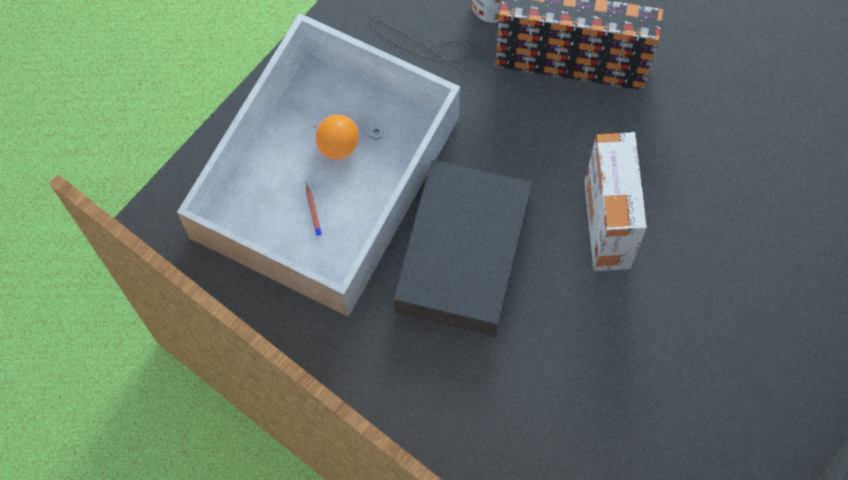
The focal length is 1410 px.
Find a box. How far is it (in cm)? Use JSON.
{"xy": [462, 248], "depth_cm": 226.3}
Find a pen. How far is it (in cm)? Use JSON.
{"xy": [313, 210], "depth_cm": 235.2}
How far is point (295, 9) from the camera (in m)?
3.21
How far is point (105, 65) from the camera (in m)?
3.17
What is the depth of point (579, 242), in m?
2.34
